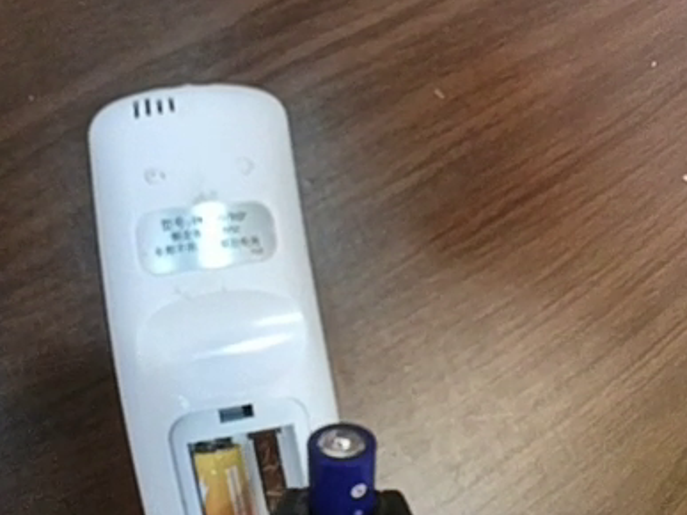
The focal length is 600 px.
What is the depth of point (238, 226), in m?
0.12
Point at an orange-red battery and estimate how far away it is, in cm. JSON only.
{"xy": [219, 462], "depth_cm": 10.8}
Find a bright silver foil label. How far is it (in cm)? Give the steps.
Pixel: (203, 237)
Opposite edges: (139, 243), (273, 228)
Span in the image = √((273 - 139)² + (243 - 228)²) = 135 px
Physical span ≈ 2.7 cm
Distance from the camera = focal length × physical span / span in the image = 600 × 2.7 / 135 = 12.0 cm
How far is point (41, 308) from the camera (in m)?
0.12
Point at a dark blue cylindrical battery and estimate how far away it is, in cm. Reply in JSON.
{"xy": [341, 450], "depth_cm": 7.9}
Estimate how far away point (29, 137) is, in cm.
12.9
